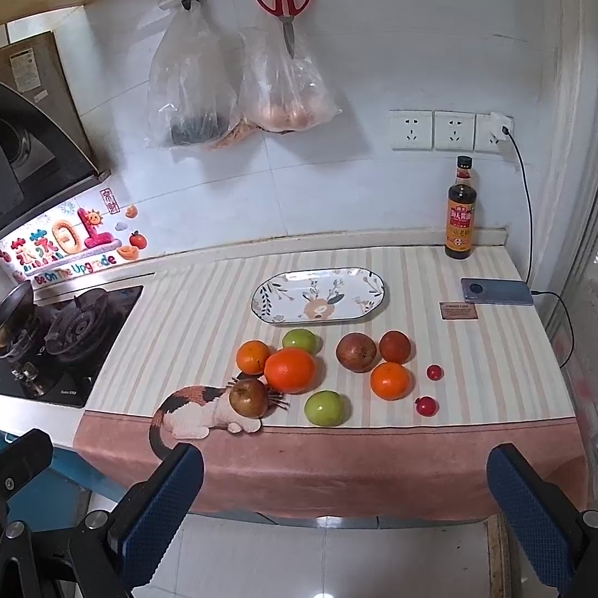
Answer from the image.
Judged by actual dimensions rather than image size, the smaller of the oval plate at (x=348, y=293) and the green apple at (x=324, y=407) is the green apple.
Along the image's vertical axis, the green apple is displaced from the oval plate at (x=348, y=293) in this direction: down.
